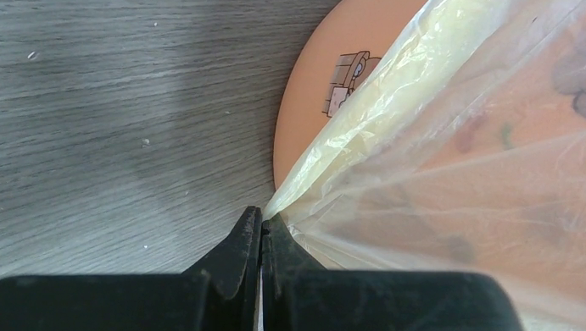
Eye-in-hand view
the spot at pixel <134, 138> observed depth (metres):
0.155
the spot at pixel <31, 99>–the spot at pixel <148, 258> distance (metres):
0.090
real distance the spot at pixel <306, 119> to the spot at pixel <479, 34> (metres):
0.080
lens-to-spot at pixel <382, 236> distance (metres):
0.156
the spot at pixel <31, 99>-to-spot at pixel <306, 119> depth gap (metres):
0.060
